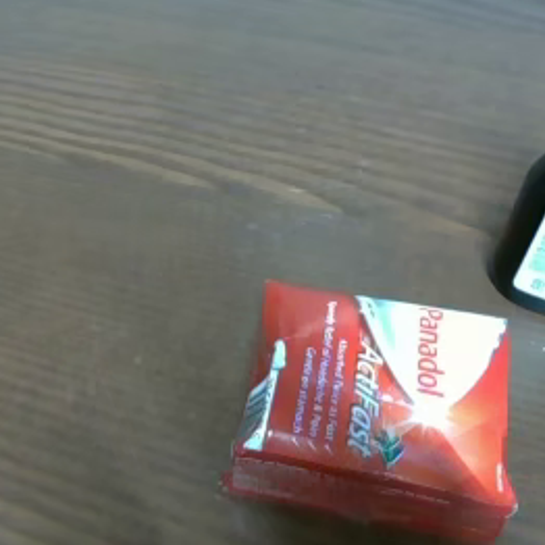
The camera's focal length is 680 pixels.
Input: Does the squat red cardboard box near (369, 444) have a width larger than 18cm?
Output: no
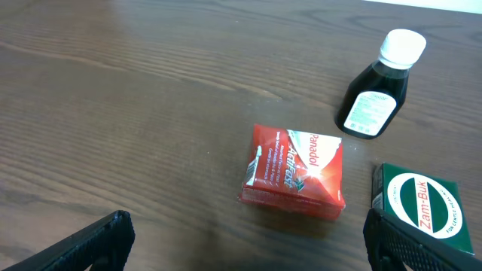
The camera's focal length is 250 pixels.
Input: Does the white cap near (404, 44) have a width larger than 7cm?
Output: no
